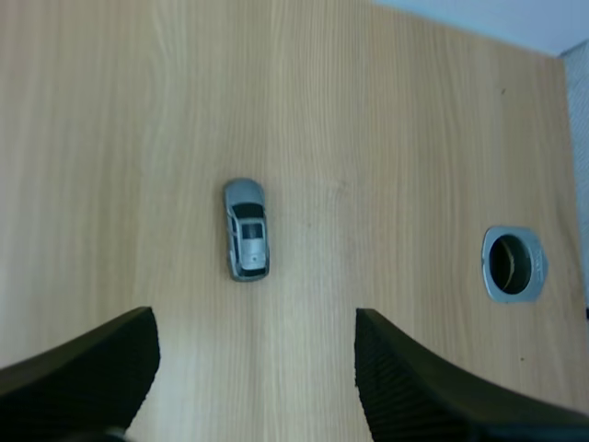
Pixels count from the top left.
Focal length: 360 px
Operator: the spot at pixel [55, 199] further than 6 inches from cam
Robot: yep
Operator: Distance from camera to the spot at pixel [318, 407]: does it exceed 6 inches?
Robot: yep
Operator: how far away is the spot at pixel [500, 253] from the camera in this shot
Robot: approx. 12.9 inches
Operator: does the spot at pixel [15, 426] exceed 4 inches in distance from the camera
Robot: nope
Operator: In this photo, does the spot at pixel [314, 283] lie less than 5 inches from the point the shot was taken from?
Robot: nope
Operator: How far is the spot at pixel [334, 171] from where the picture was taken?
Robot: approx. 10.9 inches
